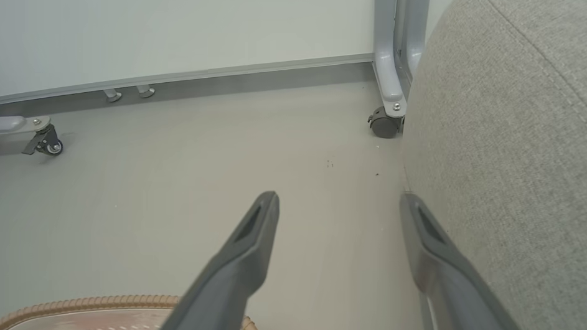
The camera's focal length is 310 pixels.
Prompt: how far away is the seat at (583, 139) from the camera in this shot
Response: 122 millimeters.

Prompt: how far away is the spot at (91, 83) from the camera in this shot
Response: 750 millimeters.

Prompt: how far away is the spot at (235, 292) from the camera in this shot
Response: 76 millimeters.

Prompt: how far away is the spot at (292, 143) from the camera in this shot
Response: 618 millimeters.

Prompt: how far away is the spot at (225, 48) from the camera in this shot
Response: 674 millimeters.

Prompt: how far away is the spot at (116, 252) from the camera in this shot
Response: 523 millimeters.

